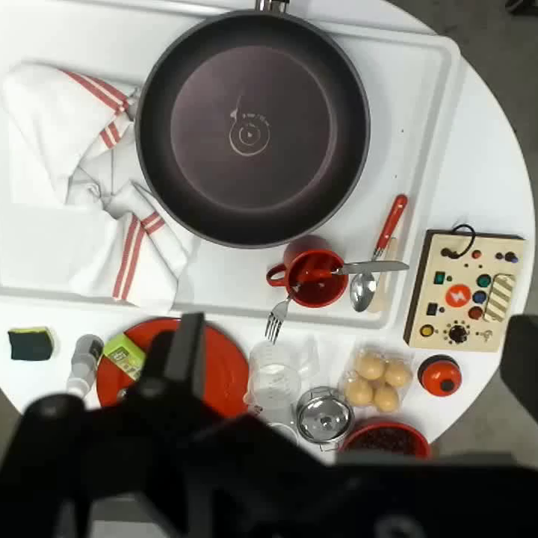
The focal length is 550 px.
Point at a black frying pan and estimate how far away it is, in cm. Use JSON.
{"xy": [252, 116], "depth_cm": 75.4}
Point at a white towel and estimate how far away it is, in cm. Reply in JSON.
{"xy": [66, 107], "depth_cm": 71.3}
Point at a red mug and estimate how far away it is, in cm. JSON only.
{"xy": [309, 255], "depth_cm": 78.3}
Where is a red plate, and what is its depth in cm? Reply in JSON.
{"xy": [226, 365], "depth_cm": 89.2}
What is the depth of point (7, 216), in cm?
81.3
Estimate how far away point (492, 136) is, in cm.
78.6
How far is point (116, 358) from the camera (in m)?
0.870
